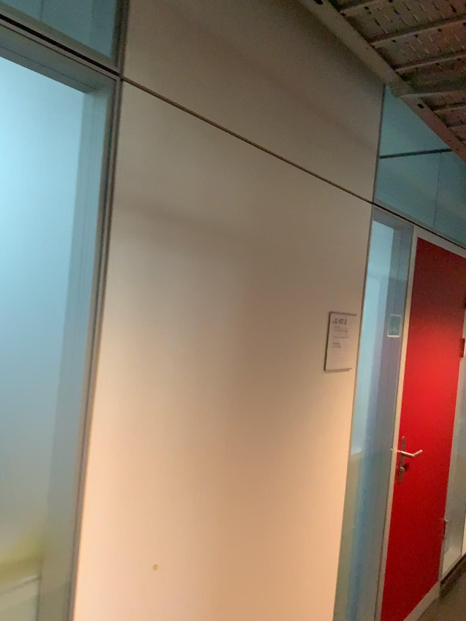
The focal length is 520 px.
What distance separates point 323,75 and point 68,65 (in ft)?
3.21

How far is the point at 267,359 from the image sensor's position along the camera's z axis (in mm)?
1570

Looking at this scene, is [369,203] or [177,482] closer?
[177,482]

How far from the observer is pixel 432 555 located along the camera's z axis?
311 cm

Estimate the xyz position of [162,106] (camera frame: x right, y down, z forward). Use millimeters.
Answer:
(-157, -446, 1172)

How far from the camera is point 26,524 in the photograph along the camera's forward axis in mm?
1143

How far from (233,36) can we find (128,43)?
367mm

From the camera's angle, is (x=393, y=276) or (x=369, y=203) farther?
(x=393, y=276)

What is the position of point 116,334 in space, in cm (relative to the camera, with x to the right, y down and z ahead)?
(-25, 7, 111)

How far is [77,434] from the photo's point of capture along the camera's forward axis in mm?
1070

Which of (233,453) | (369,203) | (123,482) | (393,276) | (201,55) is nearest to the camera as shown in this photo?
(123,482)

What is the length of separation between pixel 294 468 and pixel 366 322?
89 cm

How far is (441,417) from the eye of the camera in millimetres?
2920

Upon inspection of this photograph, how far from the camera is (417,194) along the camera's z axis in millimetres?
3984

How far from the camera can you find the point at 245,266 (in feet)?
4.77

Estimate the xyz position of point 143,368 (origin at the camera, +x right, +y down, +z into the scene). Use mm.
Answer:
(-203, 149, 1183)

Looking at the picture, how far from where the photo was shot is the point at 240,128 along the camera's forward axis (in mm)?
1390

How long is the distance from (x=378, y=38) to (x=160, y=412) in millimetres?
1003

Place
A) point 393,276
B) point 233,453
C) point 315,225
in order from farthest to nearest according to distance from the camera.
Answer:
1. point 393,276
2. point 315,225
3. point 233,453

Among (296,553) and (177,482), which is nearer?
(177,482)

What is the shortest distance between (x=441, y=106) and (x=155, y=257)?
965 mm

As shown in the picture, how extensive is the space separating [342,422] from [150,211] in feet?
4.09

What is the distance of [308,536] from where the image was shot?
1.86 m
